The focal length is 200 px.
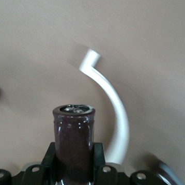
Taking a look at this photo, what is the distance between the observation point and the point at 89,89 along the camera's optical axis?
9.38 inches

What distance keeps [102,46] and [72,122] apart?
125mm

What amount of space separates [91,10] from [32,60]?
8.8 centimetres

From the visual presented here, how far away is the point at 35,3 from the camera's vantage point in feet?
0.715

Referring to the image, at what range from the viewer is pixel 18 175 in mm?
121

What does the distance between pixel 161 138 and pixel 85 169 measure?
14.7cm

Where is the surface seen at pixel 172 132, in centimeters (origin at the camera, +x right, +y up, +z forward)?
(9.9, -4.9, 25.0)

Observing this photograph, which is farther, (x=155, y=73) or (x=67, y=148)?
(x=155, y=73)

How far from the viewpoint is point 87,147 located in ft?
0.445

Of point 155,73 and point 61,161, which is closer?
point 61,161

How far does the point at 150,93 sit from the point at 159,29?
74mm

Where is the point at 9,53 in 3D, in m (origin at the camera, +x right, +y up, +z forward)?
(-0.096, 0.045, 0.228)

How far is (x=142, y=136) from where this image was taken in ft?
0.823

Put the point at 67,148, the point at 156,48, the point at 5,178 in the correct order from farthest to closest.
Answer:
the point at 156,48, the point at 67,148, the point at 5,178

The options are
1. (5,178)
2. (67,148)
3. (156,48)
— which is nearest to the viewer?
(5,178)

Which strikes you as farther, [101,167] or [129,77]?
[129,77]

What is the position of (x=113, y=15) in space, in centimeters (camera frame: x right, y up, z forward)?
(2.4, 8.6, 22.2)

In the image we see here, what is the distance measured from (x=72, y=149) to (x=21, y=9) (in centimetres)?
17.0

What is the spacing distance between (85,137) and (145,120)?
0.133 metres

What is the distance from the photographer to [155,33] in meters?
0.226

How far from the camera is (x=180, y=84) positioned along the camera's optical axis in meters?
0.239

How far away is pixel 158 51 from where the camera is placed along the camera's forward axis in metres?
0.230

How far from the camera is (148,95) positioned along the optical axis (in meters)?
0.241
